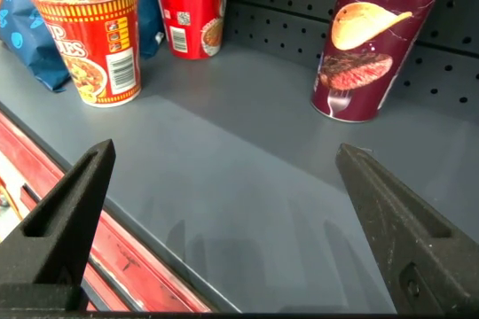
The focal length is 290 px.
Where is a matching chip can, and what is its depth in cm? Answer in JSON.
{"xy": [374, 27], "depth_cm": 21.9}
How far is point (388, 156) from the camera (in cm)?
25.3
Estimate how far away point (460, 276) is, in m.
0.065
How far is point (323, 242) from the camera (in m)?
0.198
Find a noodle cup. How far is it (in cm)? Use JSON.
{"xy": [90, 25], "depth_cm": 22.6}
